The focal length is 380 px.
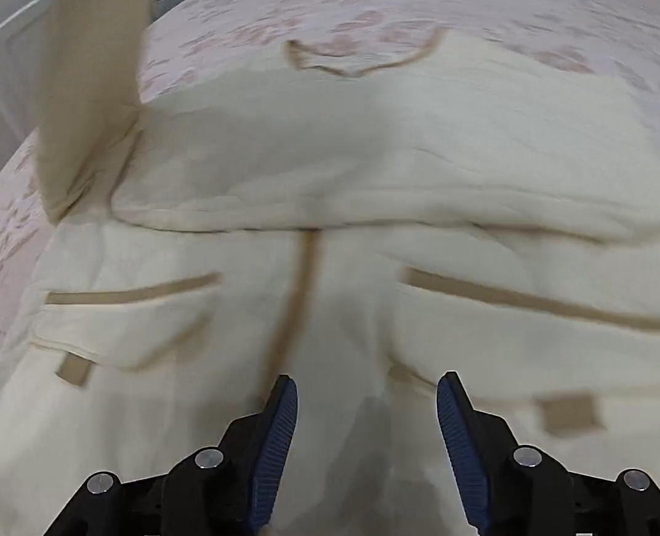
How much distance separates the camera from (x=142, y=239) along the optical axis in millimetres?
258

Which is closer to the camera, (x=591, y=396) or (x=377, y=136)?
(x=591, y=396)

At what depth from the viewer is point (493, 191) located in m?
0.219

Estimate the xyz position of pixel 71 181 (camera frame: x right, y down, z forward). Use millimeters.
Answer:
(-247, -85, 295)

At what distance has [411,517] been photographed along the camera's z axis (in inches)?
4.94

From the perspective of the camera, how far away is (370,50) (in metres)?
0.422

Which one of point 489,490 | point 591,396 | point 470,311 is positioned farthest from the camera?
point 470,311

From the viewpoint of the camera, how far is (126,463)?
0.518ft

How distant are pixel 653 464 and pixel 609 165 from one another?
211 mm

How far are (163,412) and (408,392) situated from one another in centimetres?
12.3

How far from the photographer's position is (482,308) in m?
0.175

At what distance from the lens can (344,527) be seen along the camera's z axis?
0.129 metres

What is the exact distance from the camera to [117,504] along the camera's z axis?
0.060 metres

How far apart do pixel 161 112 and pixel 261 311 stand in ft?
0.941

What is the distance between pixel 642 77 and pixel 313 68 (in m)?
0.436

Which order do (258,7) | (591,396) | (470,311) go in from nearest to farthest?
(591,396)
(470,311)
(258,7)

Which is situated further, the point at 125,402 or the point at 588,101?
the point at 588,101

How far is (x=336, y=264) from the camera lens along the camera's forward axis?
0.700 feet

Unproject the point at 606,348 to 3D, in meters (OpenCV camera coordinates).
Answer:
(0.132, 0.037, 0.146)

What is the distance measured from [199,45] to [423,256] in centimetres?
60.8

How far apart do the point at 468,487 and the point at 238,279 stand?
177mm

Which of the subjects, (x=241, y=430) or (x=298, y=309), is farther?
(x=298, y=309)

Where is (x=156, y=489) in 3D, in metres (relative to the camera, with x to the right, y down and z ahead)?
(-0.041, 0.049, 0.070)
